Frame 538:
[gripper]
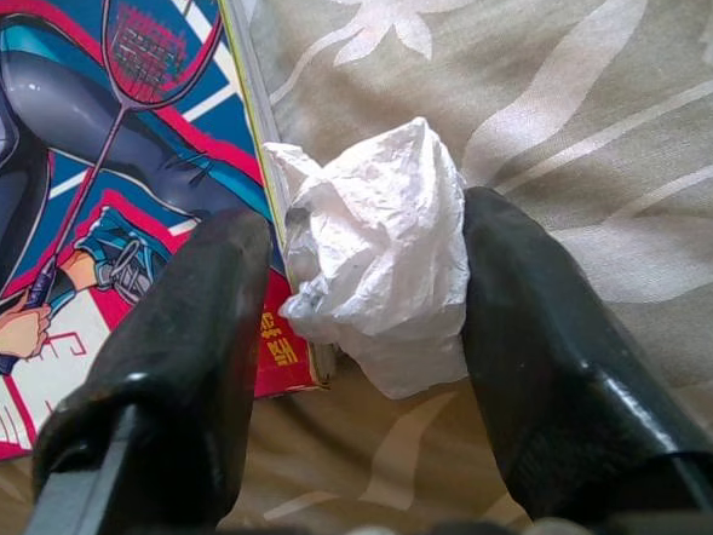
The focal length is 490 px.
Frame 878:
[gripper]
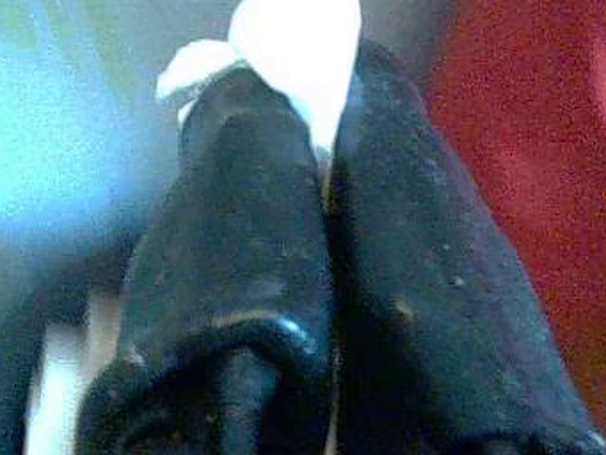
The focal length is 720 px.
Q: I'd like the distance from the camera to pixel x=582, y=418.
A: Around 0.066 m
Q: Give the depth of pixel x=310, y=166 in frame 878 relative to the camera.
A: Around 0.063 m
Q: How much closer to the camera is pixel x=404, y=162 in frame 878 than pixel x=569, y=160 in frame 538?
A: 0.031 m
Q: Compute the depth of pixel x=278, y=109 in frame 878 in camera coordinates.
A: Around 0.067 m
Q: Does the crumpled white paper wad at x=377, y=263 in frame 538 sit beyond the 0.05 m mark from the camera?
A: Yes
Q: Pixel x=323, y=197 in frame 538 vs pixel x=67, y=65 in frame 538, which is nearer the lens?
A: Pixel x=323, y=197 in frame 538
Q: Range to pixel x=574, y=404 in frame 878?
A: Around 0.065 m
